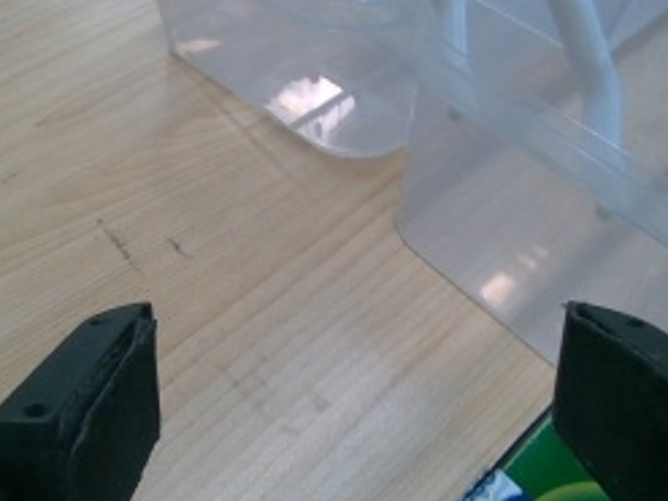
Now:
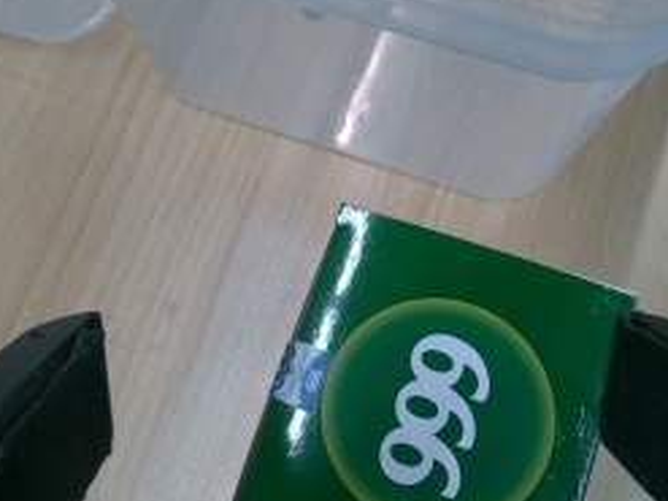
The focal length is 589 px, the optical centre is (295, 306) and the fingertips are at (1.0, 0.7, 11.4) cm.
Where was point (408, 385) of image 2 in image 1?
out of view
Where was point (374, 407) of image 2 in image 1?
out of view
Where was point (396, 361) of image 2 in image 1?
out of view
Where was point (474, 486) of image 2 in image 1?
out of view
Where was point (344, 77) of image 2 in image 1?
[567, 276]
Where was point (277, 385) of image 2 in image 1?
out of view
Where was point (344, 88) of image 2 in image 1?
[560, 288]
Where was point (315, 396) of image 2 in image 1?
out of view
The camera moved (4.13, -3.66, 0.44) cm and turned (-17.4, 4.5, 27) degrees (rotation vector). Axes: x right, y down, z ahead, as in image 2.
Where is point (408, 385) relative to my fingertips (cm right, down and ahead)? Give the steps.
Same point in image 1: out of view, so can't triangulate
Estimated depth: about 14.1 cm
Right of the camera = (x - centre x) * depth / focal length = (408 - 295) * 14.1 / 589 = 2.7 cm
Down from the camera = (y - centre y) * depth / focal length = (385 - 306) * 14.1 / 589 = 1.9 cm
From the fingertips = (right, down, depth) - fingertips = (2.7, 1.9, 14.1) - (1.0, 0.7, 11.4) = (1.7, 1.2, 2.7) cm
Between the fingers? no
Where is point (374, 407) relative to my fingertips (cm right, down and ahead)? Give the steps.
Same point in image 1: out of view, so can't triangulate
Estimated depth: about 14.0 cm
Right of the camera = (x - centre x) * depth / focal length = (374 - 295) * 14.0 / 589 = 1.9 cm
Down from the camera = (y - centre y) * depth / focal length = (407 - 306) * 14.0 / 589 = 2.4 cm
From the fingertips = (right, down, depth) - fingertips = (1.9, 2.4, 14.0) - (1.0, 0.7, 11.4) = (0.9, 1.7, 2.6) cm
Between the fingers? no
